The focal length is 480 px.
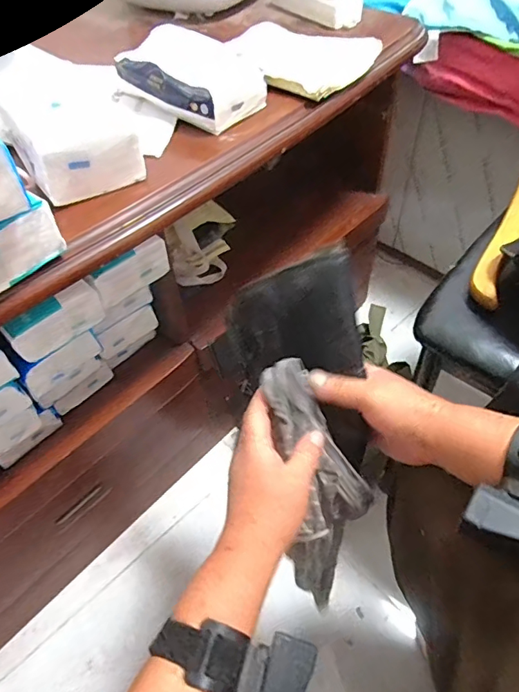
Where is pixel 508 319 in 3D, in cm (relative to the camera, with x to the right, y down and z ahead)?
(26.6, -2.8, 51.5)

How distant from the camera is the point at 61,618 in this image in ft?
2.422

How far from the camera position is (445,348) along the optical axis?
515mm

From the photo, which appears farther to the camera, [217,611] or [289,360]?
[289,360]

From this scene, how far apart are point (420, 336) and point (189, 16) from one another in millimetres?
603

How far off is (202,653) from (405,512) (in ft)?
0.675

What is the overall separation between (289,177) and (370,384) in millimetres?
641

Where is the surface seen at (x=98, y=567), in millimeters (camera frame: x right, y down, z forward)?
(-260, 357, 777)

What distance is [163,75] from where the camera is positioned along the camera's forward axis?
49.1 centimetres

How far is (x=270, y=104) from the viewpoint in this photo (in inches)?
21.31

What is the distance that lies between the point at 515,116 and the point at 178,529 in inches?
34.31

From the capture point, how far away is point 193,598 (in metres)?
0.303

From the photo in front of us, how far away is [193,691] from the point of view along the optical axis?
27.3 centimetres

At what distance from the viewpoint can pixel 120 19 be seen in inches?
28.65

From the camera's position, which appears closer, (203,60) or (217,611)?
(217,611)

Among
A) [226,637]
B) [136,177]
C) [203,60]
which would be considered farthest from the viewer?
[203,60]

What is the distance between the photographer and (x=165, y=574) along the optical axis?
30.57 inches

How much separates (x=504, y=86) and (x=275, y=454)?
2.339 feet

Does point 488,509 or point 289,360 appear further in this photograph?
point 289,360

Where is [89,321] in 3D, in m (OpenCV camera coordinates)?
(-0.172, -0.025, 0.485)

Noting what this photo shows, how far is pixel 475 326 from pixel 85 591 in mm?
692

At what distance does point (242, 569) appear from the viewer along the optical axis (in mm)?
316

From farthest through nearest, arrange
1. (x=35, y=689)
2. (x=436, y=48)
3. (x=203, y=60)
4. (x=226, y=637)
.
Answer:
(x=436, y=48) → (x=35, y=689) → (x=203, y=60) → (x=226, y=637)
